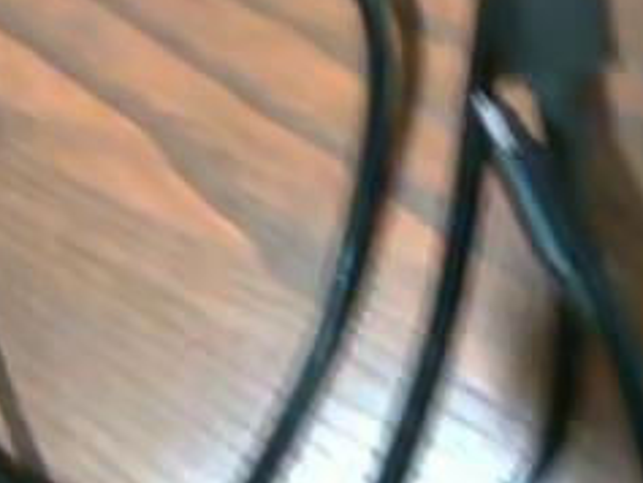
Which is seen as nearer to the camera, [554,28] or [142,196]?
[554,28]

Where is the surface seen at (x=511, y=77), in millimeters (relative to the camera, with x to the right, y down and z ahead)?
(30, -26, 139)

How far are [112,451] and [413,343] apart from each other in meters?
0.061

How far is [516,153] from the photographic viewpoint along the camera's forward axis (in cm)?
13.7

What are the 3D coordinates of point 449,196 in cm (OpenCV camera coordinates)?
(2.1, -0.7, 14.1)

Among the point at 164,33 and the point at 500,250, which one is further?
the point at 164,33

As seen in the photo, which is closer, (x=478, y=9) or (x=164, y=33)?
(x=478, y=9)

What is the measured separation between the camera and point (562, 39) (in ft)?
0.443

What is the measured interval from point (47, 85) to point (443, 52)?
0.078 meters

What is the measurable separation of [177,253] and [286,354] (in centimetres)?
2.8

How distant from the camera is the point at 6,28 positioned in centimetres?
17.9

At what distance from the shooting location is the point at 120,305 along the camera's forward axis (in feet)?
0.536

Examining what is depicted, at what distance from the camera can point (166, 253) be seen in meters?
0.161

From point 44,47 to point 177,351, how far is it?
0.066 meters

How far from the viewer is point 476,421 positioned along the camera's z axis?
0.137 meters

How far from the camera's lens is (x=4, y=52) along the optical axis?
17.8cm

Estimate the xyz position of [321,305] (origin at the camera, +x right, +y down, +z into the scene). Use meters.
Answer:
(0.000, 0.011, 0.148)

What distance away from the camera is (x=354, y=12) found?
0.494 ft

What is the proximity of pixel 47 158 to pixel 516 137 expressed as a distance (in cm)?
9.0

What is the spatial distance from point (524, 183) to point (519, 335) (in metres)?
0.024

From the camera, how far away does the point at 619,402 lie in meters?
0.129
